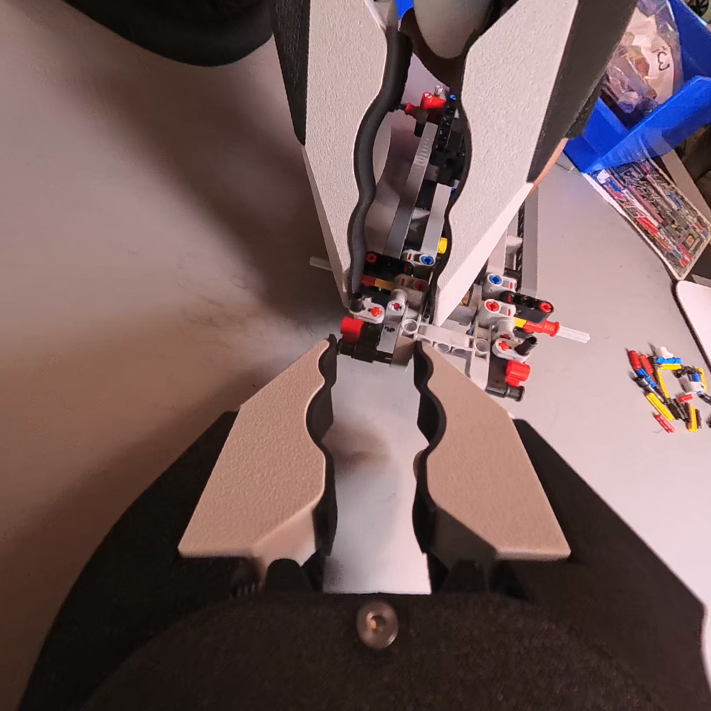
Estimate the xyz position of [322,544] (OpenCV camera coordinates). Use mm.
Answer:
(-7, 42, 76)

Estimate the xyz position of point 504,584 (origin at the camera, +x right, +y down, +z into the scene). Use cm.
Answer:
(2.7, 4.2, 6.0)

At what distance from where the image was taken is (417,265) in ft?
0.522

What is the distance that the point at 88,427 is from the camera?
133 millimetres

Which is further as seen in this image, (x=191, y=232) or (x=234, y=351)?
(x=191, y=232)

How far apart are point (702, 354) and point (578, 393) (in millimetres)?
189

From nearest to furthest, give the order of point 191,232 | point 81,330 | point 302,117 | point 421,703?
point 421,703 < point 302,117 < point 81,330 < point 191,232

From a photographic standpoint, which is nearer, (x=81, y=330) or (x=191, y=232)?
(x=81, y=330)

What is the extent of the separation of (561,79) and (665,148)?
0.550 m

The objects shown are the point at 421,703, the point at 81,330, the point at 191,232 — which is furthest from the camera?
the point at 191,232

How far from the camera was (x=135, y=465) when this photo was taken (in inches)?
5.21

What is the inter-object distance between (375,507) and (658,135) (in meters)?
0.504

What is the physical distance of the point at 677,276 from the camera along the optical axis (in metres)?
0.349

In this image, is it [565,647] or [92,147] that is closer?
[565,647]

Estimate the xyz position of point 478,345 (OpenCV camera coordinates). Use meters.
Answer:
(0.054, -0.003, 0.149)

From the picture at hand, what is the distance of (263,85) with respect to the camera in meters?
0.254

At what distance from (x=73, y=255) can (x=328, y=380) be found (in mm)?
127

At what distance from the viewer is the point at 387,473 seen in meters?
0.160

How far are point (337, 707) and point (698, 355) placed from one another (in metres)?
0.410

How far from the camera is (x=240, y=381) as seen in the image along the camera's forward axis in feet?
0.519

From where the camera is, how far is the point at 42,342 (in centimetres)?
14.2

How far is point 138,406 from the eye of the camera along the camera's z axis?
142mm

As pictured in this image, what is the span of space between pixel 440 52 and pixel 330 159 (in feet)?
0.178
